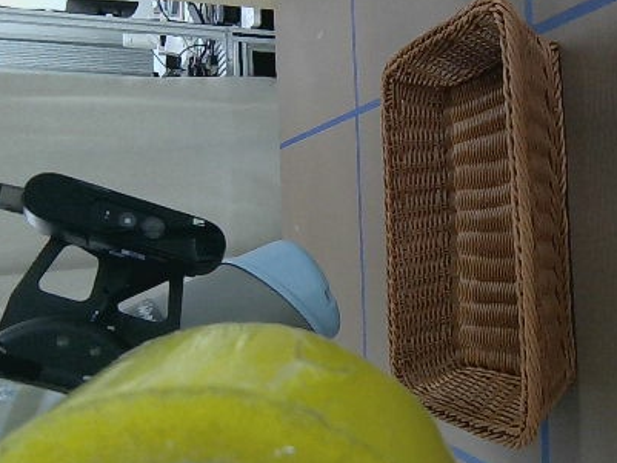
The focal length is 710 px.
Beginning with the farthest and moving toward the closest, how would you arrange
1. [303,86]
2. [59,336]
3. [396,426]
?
[303,86]
[59,336]
[396,426]

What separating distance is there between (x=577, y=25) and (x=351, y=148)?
1.641 ft

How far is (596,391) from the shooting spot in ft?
1.732

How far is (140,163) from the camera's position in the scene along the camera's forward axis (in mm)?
1806

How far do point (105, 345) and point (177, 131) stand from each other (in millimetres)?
1575

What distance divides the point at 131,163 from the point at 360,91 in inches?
38.25

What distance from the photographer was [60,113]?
1771mm

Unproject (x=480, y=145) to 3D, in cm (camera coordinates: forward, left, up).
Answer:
(66.0, -16.3, 8.2)

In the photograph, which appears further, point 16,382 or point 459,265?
point 459,265

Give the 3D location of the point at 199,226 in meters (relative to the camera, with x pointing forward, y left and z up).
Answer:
(0.339, 0.051, 0.002)

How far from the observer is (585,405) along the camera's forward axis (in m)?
0.541

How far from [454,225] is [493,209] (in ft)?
0.261

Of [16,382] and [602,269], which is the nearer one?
[16,382]

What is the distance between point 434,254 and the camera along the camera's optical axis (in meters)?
0.712

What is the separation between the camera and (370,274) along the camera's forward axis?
95.6cm

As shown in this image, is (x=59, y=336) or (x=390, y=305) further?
(x=390, y=305)

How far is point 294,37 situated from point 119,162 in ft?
2.355

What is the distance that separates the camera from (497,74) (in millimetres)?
620

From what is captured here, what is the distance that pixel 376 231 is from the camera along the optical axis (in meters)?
0.932

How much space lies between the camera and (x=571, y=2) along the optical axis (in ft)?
1.760

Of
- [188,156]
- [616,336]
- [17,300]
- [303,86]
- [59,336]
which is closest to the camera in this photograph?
[59,336]

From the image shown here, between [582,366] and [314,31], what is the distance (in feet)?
2.517

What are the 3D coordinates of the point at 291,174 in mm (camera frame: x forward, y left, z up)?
(1300, 30, 104)
